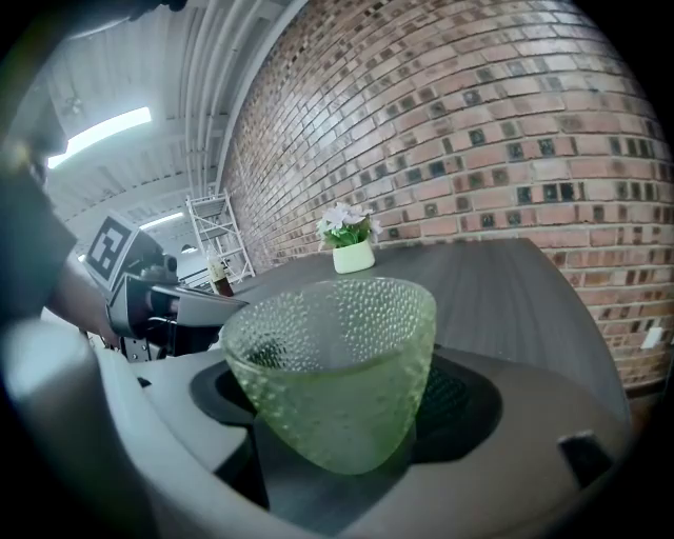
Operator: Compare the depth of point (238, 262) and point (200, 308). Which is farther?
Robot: point (238, 262)
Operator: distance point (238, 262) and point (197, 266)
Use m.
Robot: roughly 2.68 m
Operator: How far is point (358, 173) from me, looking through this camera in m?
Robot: roughly 0.59 m
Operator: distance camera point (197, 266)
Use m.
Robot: roughly 4.13 m
